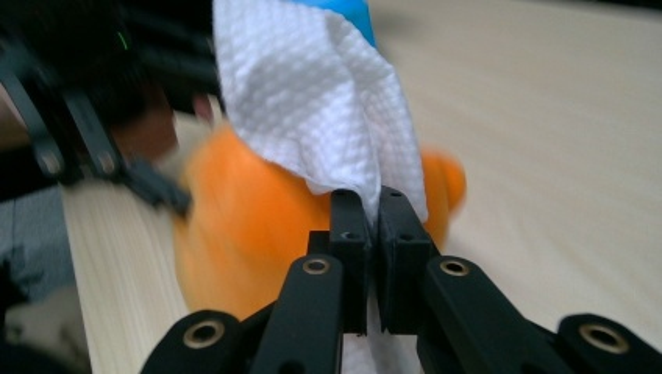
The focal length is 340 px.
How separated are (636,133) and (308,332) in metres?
0.313

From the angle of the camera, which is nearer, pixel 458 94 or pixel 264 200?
pixel 264 200

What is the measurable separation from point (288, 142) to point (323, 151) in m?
0.015

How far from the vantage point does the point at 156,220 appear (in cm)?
26.4

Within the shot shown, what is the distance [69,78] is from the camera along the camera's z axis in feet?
0.557

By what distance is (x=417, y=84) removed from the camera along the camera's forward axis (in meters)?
0.345

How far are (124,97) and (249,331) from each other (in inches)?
7.19

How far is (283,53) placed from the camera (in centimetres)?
9.8

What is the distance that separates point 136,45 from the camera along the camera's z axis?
0.615 ft

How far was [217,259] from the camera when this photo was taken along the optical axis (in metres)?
0.114

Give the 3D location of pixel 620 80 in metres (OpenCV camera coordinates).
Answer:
(0.258, -0.095, 0.300)

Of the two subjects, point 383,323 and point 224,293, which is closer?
point 383,323

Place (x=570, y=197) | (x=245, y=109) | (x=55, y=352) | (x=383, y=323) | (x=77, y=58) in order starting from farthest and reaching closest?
1. (x=55, y=352)
2. (x=570, y=197)
3. (x=77, y=58)
4. (x=245, y=109)
5. (x=383, y=323)

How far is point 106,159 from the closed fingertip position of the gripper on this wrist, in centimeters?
12.1

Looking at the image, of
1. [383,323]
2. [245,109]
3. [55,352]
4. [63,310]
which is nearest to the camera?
[383,323]

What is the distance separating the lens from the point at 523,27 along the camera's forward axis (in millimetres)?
398

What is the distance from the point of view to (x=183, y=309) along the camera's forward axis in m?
0.206

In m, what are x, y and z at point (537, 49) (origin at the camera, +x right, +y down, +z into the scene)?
(0.221, -0.147, 0.359)

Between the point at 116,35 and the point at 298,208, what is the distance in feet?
0.528

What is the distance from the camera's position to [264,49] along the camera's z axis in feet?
0.322

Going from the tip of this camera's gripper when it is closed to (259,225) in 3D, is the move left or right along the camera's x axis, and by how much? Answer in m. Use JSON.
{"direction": "left", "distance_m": 0.031}

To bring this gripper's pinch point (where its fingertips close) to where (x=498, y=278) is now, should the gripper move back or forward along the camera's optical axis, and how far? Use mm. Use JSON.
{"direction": "forward", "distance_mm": 78}

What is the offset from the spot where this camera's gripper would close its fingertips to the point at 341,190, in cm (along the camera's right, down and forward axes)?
(-0.6, -0.5, -1.6)

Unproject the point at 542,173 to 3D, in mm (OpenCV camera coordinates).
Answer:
(150, -9, 239)

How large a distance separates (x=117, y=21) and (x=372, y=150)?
0.176m

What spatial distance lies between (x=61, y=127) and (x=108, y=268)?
0.372 ft

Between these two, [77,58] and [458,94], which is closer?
[77,58]
